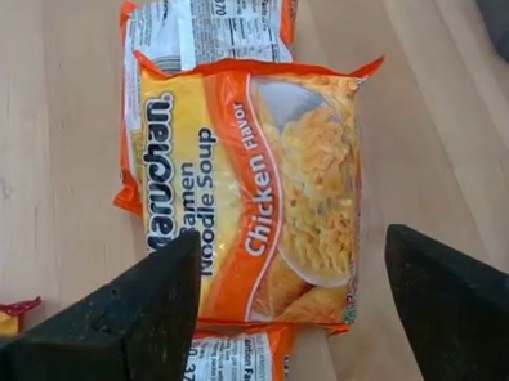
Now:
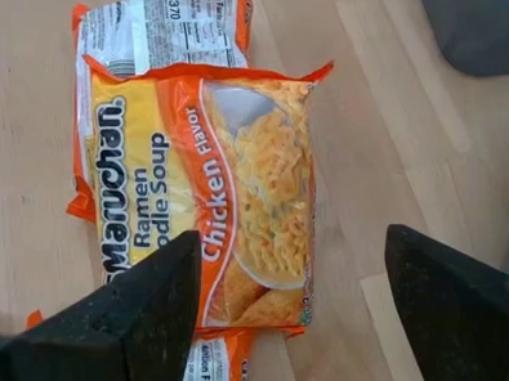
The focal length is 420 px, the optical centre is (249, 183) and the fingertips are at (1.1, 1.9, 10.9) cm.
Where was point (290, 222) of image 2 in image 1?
[336, 218]
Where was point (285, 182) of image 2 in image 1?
[331, 178]
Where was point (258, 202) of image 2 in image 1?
[304, 198]
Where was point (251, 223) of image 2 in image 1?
[297, 219]
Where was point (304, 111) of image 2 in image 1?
[353, 107]
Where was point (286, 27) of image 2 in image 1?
[332, 22]
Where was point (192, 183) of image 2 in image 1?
[238, 178]
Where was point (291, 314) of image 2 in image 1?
[335, 312]
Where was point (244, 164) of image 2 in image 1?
[290, 159]
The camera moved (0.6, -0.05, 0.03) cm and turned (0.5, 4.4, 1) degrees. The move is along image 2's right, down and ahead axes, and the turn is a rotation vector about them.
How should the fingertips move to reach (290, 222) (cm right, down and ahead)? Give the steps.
Match in image 1: (336, 218)
Lens distortion: small
With the camera's turn undone = (336, 218) rotated by (-0.5, -4.4, -1) degrees = (303, 220)
Parallax in x = 303 - 290 = 13 px
Pixels from centre = 303 - 249 = 54 px
Depth = (focal length * move right - pixels from centre * move ahead) / parallax = (420 * 0.6 - 54 * 0.03) / 13 = (252 - 1.62) / 13 = 250.38 / 13 = 19.3 cm
Right of the camera = (x - centre x) * depth / focal length = (290 - 249) * 19.3 / 420 = 1.9 cm
Down from the camera = (y - centre y) * depth / focal length = (222 - 183) * 19.3 / 420 = 1.8 cm
Offset = (right, down, depth) - fingertips = (1.9, 1.8, 19.3) - (1.1, 1.9, 10.9) = (0.8, -0.1, 8.4) cm
If I closed now, would that point be between the fingertips? no
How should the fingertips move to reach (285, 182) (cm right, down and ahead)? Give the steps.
Match in image 1: (331, 178)
Lens distortion: small
With the camera's turn undone = (331, 178) rotated by (-0.5, -4.4, -1) degrees = (298, 181)
Parallax in x = 298 - 285 = 13 px
Pixels from centre = 298 - 249 = 49 px
Depth = (focal length * move right - pixels from centre * move ahead) / parallax = (420 * 0.6 - 49 * 0.03) / 13 = (252 - 1.47) / 13 = 250.53 / 13 = 19.3 cm
Right of the camera = (x - centre x) * depth / focal length = (285 - 249) * 19.3 / 420 = 1.7 cm
Down from the camera = (y - centre y) * depth / focal length = (182 - 183) * 19.3 / 420 = 0.0 cm
Offset = (right, down, depth) - fingertips = (1.7, 0.0, 19.3) - (1.1, 1.9, 10.9) = (0.6, -1.9, 8.4) cm
If I closed now, would that point be between the fingertips? no
